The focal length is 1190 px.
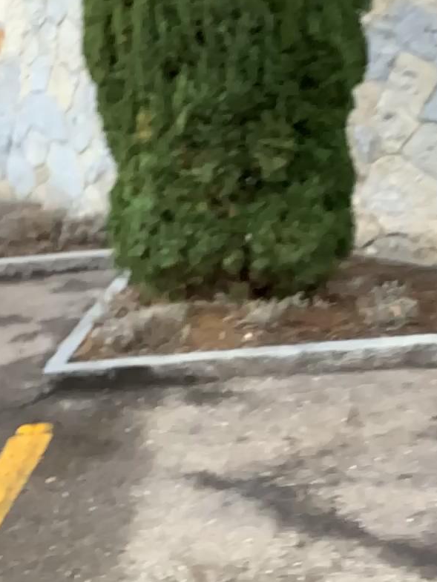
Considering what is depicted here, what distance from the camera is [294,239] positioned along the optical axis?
483 cm

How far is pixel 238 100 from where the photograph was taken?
4592 mm

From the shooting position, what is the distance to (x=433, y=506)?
334 cm

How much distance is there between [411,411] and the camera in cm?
408

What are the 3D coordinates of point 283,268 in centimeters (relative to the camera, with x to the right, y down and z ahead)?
(26, -10, 489)

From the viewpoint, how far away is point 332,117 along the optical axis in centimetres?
480

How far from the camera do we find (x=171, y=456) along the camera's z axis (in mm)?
3918

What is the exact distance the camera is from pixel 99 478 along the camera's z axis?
380cm

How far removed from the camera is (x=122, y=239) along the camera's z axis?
4.96 m

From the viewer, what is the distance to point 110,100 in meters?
4.86
